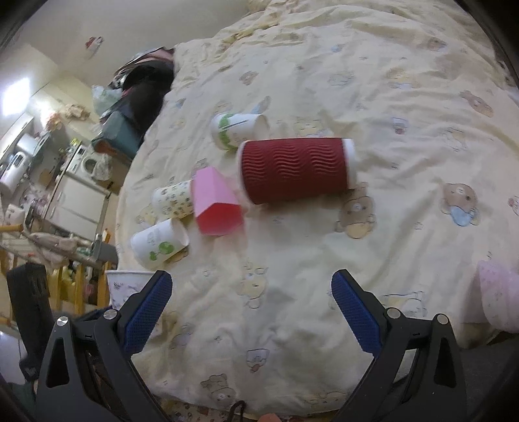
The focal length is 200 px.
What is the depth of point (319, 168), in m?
0.19
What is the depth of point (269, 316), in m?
0.20
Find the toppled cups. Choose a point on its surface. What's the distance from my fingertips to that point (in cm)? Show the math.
Where the fingertips would meet: pixel (253, 271), depth ≈ 12.9 cm
Toppled cups: pixel (293, 170), depth ≈ 20.2 cm
Forward = object depth - fingertip depth = 20.2 - 12.9 = 7.3 cm
Right of the fingertips ≈ 4.3 cm
Down from the fingertips ≈ -8.4 cm
Straight-line distance = √(forward² + right² + down²) = √(7.3² + 4.3² + (-8.4)²) = 11.9 cm
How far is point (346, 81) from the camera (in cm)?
26.5
